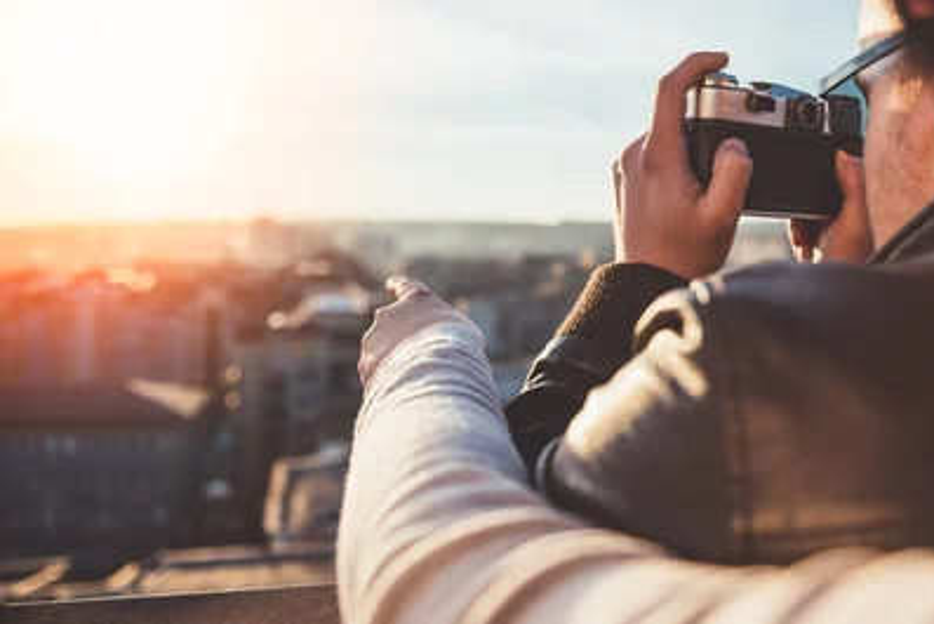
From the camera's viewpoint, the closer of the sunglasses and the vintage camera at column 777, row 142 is the sunglasses.
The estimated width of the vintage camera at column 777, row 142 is 13 centimetres.
